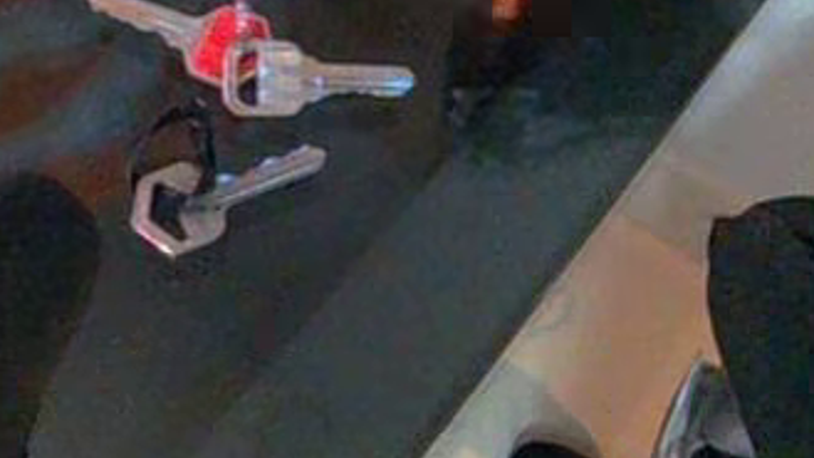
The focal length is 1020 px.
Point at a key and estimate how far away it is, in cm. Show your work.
Location: (270, 80)
Edge pixels: (226, 77), (414, 77)
Size in the image = 414 - 226 = 188 px
Physical size ≈ 4.7 cm
Depth = focal length × physical size / size in the image = 1020 × 4.7 / 188 = 25.5 cm
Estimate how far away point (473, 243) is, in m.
0.24
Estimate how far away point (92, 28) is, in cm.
25.9
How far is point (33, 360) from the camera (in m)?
0.09
